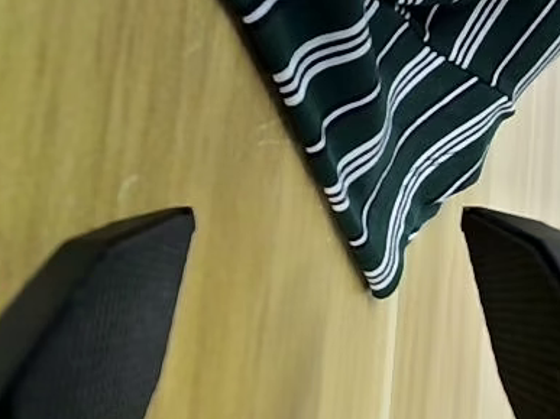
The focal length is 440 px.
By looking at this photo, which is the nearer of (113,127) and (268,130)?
(113,127)

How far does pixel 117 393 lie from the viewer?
0.233 feet

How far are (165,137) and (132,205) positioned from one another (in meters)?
0.02

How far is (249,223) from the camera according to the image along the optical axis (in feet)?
0.50

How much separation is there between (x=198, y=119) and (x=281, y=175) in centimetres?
4.4

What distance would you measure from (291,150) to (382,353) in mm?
135

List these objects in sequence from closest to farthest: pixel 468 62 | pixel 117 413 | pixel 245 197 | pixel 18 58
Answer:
pixel 117 413
pixel 18 58
pixel 245 197
pixel 468 62

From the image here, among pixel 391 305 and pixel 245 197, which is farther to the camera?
pixel 391 305

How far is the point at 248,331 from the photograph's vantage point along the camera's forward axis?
0.16 metres

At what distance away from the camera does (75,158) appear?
0.347 feet

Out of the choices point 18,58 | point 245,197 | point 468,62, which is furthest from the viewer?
point 468,62

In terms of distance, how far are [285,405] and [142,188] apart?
0.11 metres

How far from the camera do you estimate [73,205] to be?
0.11 m

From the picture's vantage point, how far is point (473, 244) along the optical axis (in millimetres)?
94

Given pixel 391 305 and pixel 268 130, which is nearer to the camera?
pixel 268 130

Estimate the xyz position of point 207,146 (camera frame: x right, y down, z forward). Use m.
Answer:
(-0.022, -0.019, 0.134)

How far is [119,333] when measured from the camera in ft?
0.23

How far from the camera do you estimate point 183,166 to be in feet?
0.42

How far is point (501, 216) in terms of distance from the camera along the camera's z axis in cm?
8.6

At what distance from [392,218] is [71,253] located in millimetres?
176

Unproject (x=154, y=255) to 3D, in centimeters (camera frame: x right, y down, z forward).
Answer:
(-2.3, 0.8, 8.2)

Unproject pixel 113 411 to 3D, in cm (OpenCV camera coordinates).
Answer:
(-2.6, 3.1, 7.0)

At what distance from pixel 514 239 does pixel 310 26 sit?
102 mm
